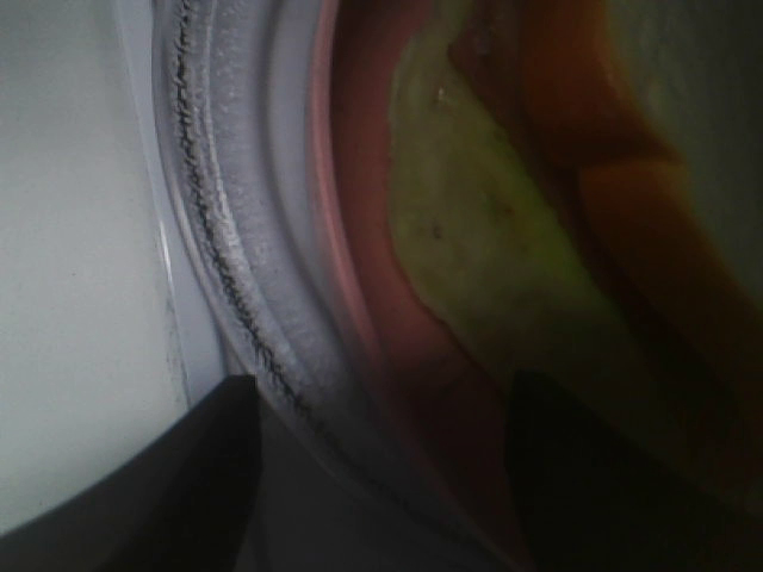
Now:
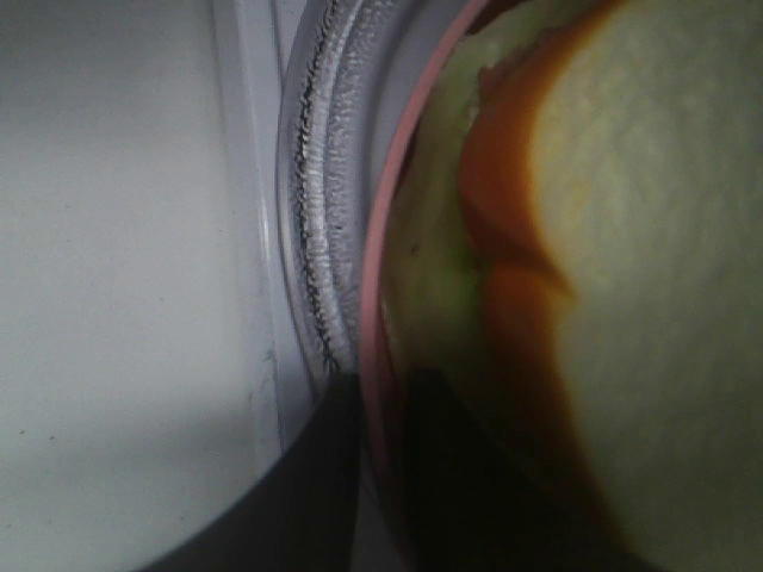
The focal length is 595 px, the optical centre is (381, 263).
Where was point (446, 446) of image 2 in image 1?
on the gripper
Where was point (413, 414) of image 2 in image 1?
on the gripper
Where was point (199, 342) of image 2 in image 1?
[117, 344]
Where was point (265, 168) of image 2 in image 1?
[148, 154]
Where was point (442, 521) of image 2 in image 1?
on the gripper
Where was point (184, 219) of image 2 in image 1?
[90, 220]
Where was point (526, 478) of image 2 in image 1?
on the gripper
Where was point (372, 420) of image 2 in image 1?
moved
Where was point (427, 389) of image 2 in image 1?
on the gripper
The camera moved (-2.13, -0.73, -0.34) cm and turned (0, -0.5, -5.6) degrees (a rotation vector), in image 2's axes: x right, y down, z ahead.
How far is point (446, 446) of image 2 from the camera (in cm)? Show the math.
Same point in image 1: it moves with the camera, so can't triangulate
Depth by eye ≈ 8.8 cm
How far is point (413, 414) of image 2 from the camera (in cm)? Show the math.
Same point in image 1: it moves with the camera, so can't triangulate
Depth by eye ≈ 10.3 cm
